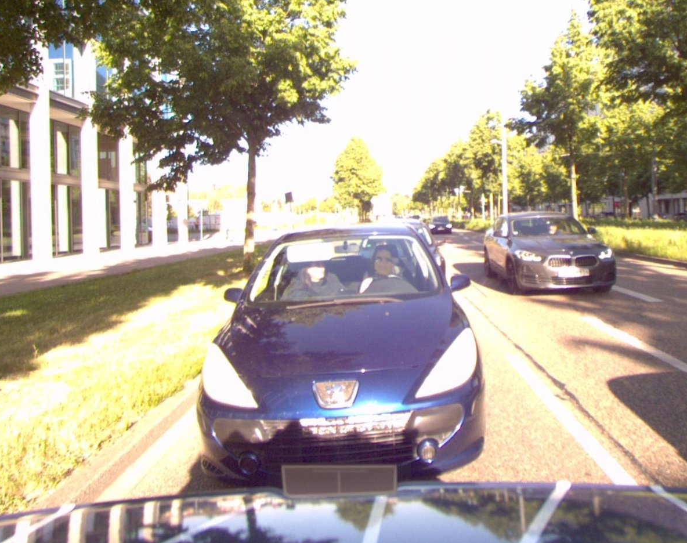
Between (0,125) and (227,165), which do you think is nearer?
(227,165)

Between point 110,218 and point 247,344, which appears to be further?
point 110,218

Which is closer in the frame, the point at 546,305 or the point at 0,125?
the point at 546,305

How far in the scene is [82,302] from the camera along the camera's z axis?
11.2m

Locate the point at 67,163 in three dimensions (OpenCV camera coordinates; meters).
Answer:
(-15.36, -6.16, 30.66)

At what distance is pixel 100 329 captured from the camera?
8.44m

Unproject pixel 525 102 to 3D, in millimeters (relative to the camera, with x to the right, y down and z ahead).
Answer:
(8793, -8108, 24018)

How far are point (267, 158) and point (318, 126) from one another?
10.1 ft

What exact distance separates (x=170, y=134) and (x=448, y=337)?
11405mm

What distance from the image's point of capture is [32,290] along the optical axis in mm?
14320

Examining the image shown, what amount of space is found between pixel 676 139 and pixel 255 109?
30.4 meters

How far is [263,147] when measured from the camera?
1745 cm

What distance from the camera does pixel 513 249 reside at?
9791mm

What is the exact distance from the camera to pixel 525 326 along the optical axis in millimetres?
7597

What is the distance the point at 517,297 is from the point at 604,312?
1.78 meters

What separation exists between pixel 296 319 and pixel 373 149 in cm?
6128

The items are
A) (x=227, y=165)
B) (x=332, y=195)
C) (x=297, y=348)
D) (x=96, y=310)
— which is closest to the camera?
(x=297, y=348)

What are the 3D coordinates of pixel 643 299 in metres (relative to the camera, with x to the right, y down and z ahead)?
(5.36, 0.50, 9.05)

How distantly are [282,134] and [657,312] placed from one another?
1097 centimetres

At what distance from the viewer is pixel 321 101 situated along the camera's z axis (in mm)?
14266

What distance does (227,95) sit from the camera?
442 inches

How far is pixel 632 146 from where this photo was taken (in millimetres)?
38938

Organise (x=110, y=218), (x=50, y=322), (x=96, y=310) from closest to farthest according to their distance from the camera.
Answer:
1. (x=50, y=322)
2. (x=96, y=310)
3. (x=110, y=218)
